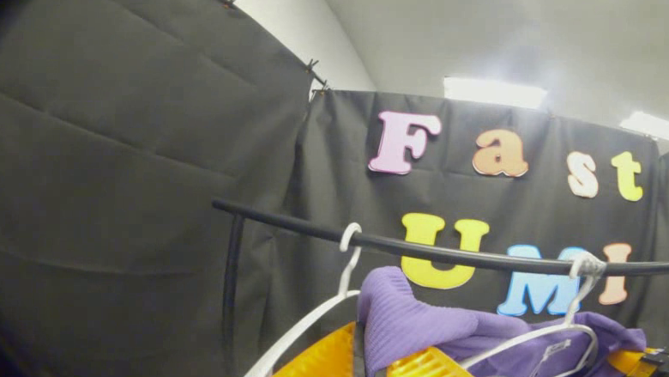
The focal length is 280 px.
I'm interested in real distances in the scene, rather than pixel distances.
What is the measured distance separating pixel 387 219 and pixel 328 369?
0.945 m

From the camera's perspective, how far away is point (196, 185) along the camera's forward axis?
2.656 ft

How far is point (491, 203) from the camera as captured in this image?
0.894 meters

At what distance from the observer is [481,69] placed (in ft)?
7.639

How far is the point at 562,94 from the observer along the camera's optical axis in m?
2.107

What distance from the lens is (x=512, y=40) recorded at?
1758mm

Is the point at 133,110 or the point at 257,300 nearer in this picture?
the point at 133,110

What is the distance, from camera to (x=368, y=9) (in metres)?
2.000

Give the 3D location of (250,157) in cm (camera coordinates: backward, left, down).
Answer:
(-101.8, 32.5, -13.2)

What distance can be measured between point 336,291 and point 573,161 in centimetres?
112.1

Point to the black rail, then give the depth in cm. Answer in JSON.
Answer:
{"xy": [465, 260], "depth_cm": 25.5}

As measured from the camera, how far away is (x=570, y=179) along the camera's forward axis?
785mm

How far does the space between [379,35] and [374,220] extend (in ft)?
7.516

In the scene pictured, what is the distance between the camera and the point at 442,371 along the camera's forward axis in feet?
0.250

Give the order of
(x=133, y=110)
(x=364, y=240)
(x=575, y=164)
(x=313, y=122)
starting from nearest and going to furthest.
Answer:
1. (x=364, y=240)
2. (x=133, y=110)
3. (x=575, y=164)
4. (x=313, y=122)

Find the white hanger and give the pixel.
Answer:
[542,349]

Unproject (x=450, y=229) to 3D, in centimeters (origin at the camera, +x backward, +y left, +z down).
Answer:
(-90.9, -41.3, 17.2)

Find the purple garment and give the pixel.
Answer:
[413, 318]

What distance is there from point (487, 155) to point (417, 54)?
6.789 feet
